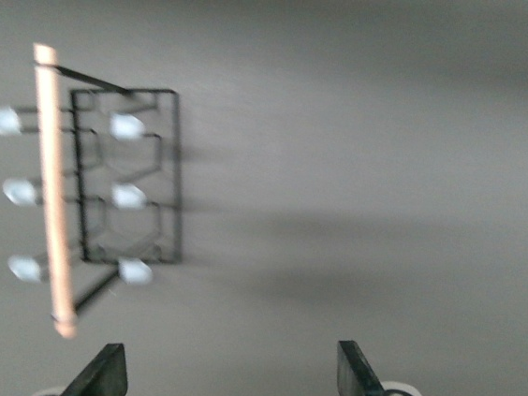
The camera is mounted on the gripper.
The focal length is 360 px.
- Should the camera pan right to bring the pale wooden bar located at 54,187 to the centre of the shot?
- No
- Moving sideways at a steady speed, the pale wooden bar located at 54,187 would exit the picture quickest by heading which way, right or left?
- Left
